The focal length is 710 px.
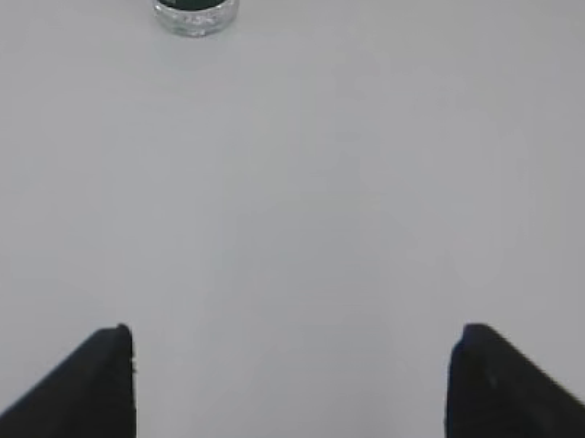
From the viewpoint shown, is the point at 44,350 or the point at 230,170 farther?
the point at 230,170

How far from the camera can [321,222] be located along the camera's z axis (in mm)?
411

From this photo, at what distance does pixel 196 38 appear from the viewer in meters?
0.496

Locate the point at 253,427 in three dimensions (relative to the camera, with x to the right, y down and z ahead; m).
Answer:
(-0.019, 0.099, 0.343)

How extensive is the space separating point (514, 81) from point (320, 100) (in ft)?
0.443

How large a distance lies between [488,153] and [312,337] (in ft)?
0.559

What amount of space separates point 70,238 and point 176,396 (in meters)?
0.112

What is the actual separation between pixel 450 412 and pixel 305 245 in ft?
0.936

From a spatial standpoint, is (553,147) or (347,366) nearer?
(347,366)

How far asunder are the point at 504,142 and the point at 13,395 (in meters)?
0.318

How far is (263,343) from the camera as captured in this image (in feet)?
1.205

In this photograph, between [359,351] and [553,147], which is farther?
[553,147]

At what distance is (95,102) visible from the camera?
0.457 metres

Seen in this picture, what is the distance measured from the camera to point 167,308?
37.6cm

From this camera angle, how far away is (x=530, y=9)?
0.529m

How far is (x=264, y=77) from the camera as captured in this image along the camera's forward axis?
0.477 meters

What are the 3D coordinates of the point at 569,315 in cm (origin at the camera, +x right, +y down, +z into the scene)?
(14.8, 5.2, 38.4)

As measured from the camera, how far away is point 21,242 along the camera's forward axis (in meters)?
0.395

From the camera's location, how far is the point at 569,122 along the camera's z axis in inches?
18.28

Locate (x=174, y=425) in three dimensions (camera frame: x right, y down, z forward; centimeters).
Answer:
(-5.6, 9.8, 34.2)

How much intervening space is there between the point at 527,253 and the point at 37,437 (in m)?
0.361
